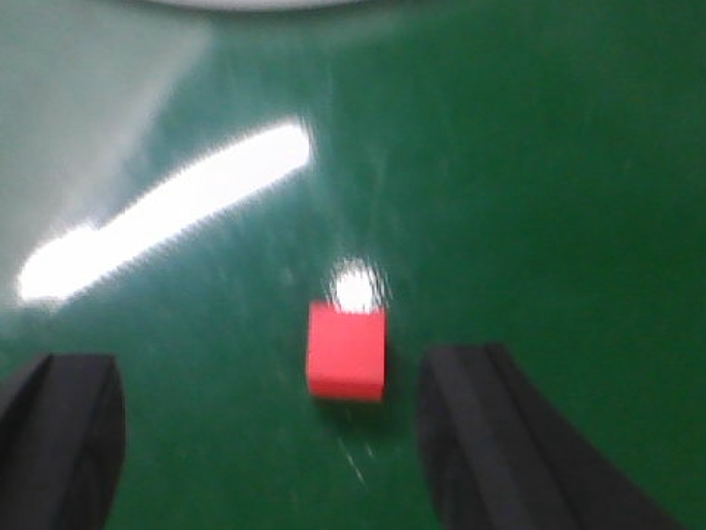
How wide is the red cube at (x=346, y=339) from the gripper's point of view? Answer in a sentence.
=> The real width of the red cube at (x=346, y=339) is roughly 3.4 centimetres.
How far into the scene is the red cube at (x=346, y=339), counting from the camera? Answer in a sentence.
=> In camera coordinates, the red cube at (x=346, y=339) has a depth of 33.8 centimetres.
